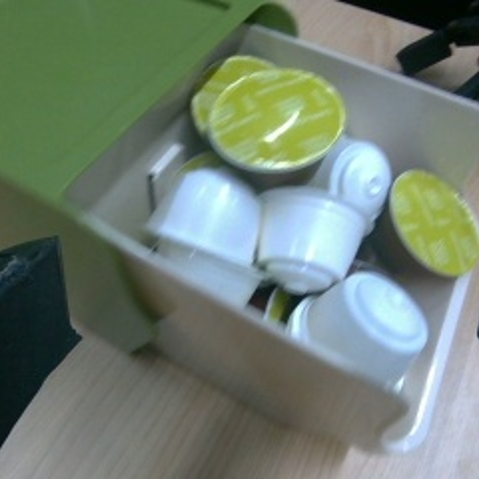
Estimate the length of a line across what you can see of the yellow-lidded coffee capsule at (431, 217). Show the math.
Real span ≈ 5.2 cm
Endpoints: (405, 174), (464, 272)
Apparent span = sqrt((464 - 405)^2 + (272 - 174)^2) = 114 px
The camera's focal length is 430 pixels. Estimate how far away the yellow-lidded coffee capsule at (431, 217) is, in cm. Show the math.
Depth = focal length * real span / apparent span = 430 * 5.2 / 114 = 19.6 cm
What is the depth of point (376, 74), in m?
0.192
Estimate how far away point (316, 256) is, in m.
0.172
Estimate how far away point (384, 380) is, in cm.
15.9
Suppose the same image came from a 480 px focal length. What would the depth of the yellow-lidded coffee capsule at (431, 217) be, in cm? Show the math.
Depth = focal length * real span / apparent span = 480 * 5.2 / 114 = 21.9 cm
